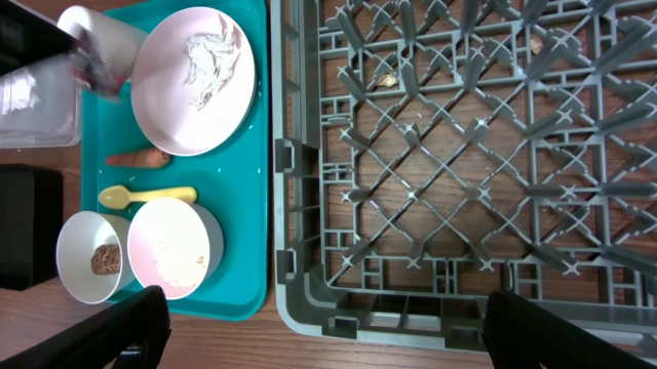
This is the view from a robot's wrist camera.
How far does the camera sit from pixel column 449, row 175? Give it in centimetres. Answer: Around 33.2 centimetres.
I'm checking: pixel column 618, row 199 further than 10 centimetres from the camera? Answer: yes
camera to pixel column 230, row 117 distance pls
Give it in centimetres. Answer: The depth is 40.0 centimetres.
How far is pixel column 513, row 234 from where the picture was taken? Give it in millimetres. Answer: It's roughly 311 millimetres from the lens.
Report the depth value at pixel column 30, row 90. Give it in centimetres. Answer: 52.5 centimetres from the camera.
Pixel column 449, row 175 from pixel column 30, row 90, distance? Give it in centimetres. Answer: My estimate is 63.9 centimetres.
